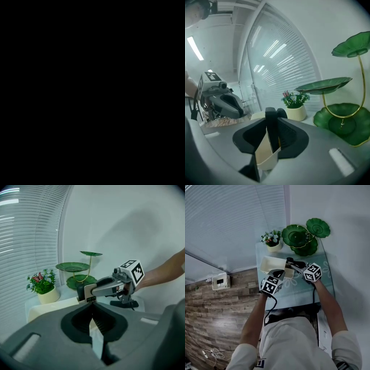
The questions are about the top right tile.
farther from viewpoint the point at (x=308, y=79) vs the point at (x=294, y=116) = point at (x=308, y=79)
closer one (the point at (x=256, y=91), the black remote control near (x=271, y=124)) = black remote control near (x=271, y=124)
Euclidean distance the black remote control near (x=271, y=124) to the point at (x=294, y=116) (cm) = 23.0
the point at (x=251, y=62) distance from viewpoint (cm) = 94.4
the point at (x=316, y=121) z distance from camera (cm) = 18.3
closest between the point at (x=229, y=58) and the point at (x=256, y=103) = point at (x=256, y=103)
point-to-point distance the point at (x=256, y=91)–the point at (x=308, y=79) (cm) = 99.5
